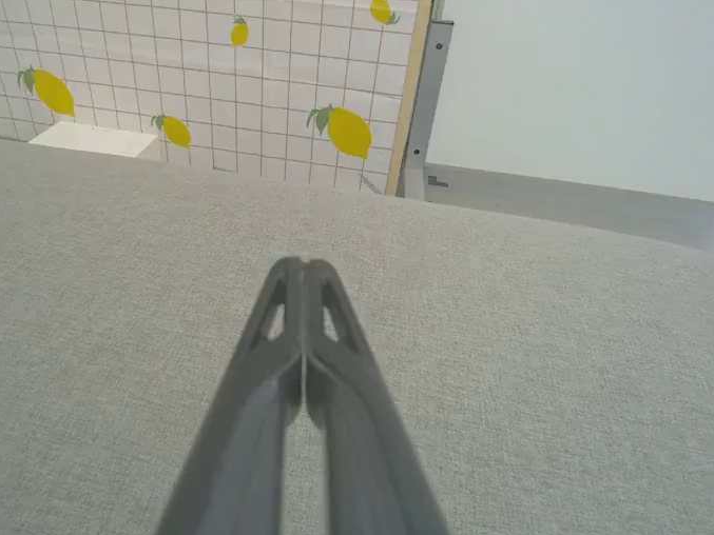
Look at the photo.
**Identify the one closer to the camera: the spot at <626, 241> or the spot at <573, 129>.**
spot at <626, 241>

**Is the spot at <287, 201> set back farther from the camera than the spot at <236, 143>? Yes or no?**
No.

**the depth at the spot at <313, 80>? In inches, please. Number only.**
34.6

**The spot at <287, 201> to the spot at <573, 129>, how far? In inches, please. Number only.**
32.9

